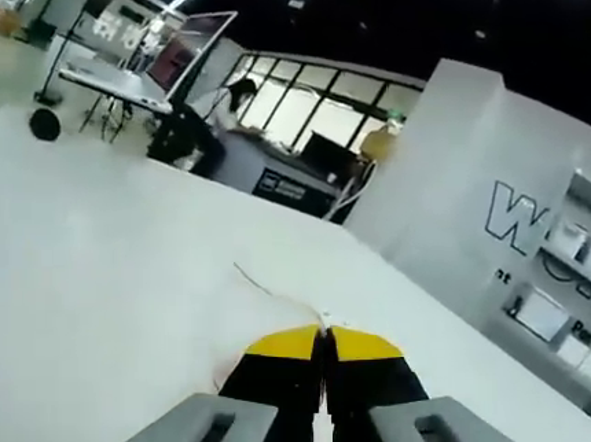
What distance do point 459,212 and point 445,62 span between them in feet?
5.184

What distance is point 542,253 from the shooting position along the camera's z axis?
1750 millimetres

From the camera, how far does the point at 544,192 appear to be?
180.3 cm

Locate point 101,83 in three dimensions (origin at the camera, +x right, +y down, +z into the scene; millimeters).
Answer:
(-378, -249, 416)

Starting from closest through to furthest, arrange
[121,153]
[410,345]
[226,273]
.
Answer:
[226,273], [410,345], [121,153]

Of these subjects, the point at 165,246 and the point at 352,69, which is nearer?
the point at 165,246

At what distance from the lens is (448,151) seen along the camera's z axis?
2309 mm

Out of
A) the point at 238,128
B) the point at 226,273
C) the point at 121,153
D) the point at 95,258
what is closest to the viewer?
the point at 95,258

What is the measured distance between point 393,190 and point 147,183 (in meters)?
2.433

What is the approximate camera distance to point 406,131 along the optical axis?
2607mm

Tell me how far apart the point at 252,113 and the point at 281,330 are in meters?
5.704

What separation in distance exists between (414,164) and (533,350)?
6.449 feet

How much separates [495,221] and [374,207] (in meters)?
1.151

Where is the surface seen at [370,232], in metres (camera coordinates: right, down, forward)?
(0.702, 0.116, 2.678)

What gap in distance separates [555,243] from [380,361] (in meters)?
2.147

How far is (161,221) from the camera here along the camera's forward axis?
40.5 centimetres

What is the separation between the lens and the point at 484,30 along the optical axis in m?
1.769

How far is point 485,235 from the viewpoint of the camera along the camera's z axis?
2.124 metres

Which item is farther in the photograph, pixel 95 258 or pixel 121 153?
pixel 121 153

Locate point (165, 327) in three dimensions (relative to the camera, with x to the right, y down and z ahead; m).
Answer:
(-0.120, 0.100, 0.237)

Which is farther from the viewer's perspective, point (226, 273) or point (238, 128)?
point (238, 128)

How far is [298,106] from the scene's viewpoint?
4.722 metres

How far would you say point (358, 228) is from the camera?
2773 millimetres
